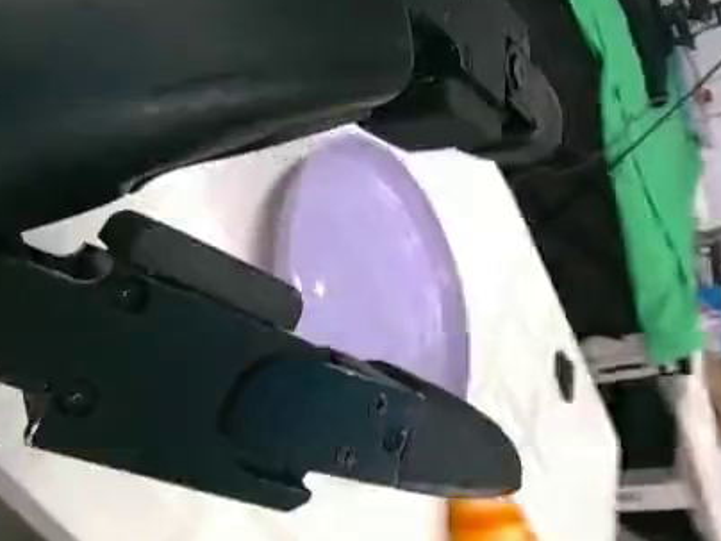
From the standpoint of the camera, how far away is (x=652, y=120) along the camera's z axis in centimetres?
106.2

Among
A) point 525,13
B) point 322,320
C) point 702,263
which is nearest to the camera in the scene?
point 322,320

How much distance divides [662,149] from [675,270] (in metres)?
0.266

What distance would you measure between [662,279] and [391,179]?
0.614m

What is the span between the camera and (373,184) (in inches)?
17.90

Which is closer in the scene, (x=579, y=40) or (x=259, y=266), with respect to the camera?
(x=259, y=266)

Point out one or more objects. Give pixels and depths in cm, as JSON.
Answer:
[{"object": "purple plate", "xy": [372, 265], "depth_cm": 44.8}]

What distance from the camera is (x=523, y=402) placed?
632 millimetres

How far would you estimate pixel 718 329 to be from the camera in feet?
4.114

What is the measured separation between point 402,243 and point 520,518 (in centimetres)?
20.2

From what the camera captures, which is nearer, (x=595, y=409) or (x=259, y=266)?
(x=259, y=266)

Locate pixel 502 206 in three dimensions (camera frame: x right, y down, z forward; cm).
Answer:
(14.4, -6.5, 70.4)

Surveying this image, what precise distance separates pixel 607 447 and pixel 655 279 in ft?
0.809

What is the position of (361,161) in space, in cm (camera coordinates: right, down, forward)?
(0.1, -6.8, 43.9)

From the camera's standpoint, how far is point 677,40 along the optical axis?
4.335 feet

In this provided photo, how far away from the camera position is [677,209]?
3.619 feet

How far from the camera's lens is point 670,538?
177.5 centimetres

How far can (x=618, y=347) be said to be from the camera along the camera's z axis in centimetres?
100.7
